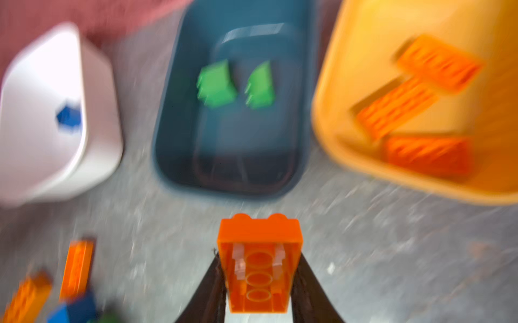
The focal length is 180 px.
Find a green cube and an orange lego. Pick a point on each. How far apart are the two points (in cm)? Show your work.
Green cube: at (216, 89), depth ≈ 23.0 cm
Orange lego: at (412, 98), depth ≈ 18.1 cm
Gap across the image ≈ 20.7 cm
Depth gap = 23.0 - 18.1 = 4.9 cm
Distance = √(gap across the image² + depth gap²) = √(20.7² + 4.9²) = 21.3 cm
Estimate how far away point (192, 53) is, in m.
0.24
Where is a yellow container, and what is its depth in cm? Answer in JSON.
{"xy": [376, 26], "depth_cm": 22.6}
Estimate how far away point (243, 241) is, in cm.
6.8
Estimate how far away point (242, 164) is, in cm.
23.3
